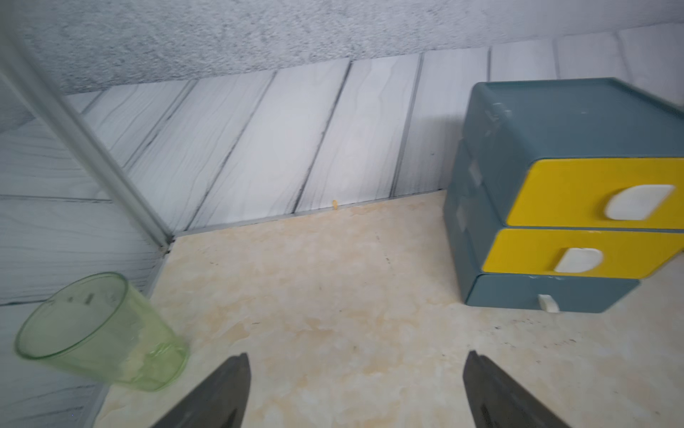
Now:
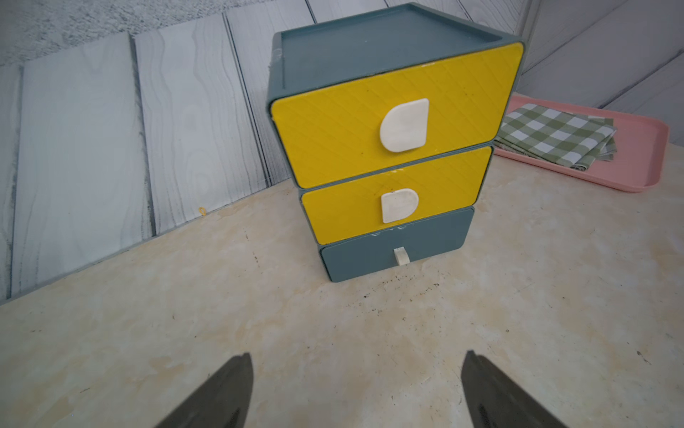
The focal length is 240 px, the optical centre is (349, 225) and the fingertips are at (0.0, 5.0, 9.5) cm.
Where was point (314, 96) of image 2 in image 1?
[573, 162]
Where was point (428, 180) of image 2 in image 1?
[616, 246]
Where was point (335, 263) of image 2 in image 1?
[481, 290]
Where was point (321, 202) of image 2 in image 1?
[512, 239]
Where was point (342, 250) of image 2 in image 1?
[495, 281]
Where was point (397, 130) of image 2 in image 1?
[626, 202]
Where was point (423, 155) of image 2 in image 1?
[628, 226]
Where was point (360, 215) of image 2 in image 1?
[535, 258]
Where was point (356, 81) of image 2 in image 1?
[614, 159]
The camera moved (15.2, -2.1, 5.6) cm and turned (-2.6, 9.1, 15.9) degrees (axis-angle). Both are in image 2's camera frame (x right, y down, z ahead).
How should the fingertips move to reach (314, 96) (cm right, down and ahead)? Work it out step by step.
Same point in image 1: (573, 162)
Lens distortion: small
With the camera's turn undone = (573, 162) rotated by (2.6, -9.1, -15.9) degrees = (490, 110)
Parallax in x = 490 - 314 = 176 px
Pixels from centre = 490 - 349 = 141 px
Depth = (focal length * move right - pixels from centre * move ahead) / parallax = (240 * 15.2 - 141 * 5.6) / 176 = (3648 - 789.6) / 176 = 2858.4 / 176 = 16.2 cm
Right of the camera ≈ -2.4 cm
Down from the camera ≈ -8.2 cm
From the fingertips = (right, down, depth) - fingertips = (-2.4, -8.2, 16.2) - (0.0, 5.0, 9.5) = (-2.4, -13.2, 6.7) cm
If I closed now, would that point be between the fingertips? no
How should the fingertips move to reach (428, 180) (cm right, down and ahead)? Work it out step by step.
Same point in image 1: (616, 246)
Lens distortion: small
With the camera's turn undone = (616, 246) rotated by (2.6, -9.1, -15.9) degrees = (539, 174)
Parallax in x = 539 - 428 = 111 px
Pixels from centre = 539 - 349 = 190 px
Depth = (focal length * move right - pixels from centre * move ahead) / parallax = (240 * 15.2 - 190 * 5.6) / 111 = (3648 - 1064) / 111 = 2584 / 111 = 23.3 cm
Right of the camera ≈ 7.7 cm
Down from the camera ≈ -4.2 cm
From the fingertips = (right, down, depth) - fingertips = (7.7, -4.2, 23.3) - (0.0, 5.0, 9.5) = (7.7, -9.2, 13.8) cm
If I closed now, would that point be between the fingertips? no
